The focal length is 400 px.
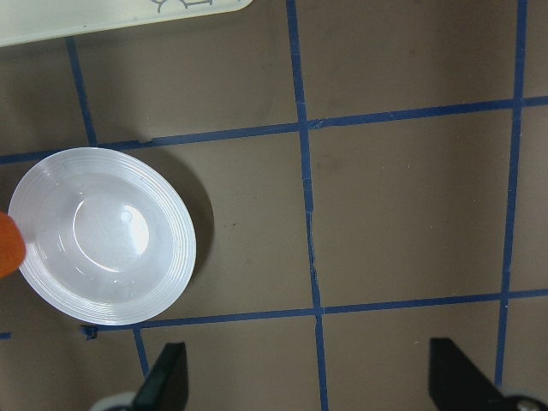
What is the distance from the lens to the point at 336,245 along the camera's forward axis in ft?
1.612

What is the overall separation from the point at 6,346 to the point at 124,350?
0.551ft

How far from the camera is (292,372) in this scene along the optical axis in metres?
0.546

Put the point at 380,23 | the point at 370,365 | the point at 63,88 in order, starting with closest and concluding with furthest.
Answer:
the point at 380,23, the point at 63,88, the point at 370,365

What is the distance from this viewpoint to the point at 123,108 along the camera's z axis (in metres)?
0.453

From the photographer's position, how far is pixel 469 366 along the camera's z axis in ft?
0.402

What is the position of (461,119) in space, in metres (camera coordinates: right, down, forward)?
(0.207, -0.096, 0.444)

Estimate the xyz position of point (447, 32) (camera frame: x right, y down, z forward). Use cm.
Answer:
(18.1, -18.2, 41.9)

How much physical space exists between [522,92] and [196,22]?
14.25 inches

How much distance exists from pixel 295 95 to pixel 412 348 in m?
0.361

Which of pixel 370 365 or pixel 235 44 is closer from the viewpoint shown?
pixel 235 44

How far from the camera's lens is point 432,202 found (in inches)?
18.58

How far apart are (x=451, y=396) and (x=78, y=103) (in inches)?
18.34

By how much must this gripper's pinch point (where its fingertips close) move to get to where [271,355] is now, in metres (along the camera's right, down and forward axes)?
(-0.017, 0.146, 0.380)

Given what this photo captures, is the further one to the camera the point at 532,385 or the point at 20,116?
the point at 532,385

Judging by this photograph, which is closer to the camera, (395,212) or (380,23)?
(380,23)

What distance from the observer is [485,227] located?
479mm

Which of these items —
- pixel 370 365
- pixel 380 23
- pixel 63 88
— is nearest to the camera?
pixel 380 23

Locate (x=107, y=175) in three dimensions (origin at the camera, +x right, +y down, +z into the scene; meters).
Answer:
(-0.189, -0.034, 0.448)

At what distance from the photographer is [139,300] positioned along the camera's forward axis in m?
0.493

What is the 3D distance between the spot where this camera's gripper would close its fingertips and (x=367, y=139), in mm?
335

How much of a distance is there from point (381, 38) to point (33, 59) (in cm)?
38.2

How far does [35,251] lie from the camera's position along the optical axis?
0.477m

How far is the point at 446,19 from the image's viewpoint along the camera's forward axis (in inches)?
16.36

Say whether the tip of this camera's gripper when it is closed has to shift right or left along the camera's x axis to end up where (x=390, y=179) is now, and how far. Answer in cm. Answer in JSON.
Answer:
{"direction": "right", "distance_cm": 12.3}

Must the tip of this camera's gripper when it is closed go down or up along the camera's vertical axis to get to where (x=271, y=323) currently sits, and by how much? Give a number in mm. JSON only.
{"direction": "down", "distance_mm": 98}

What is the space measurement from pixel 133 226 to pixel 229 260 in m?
0.124
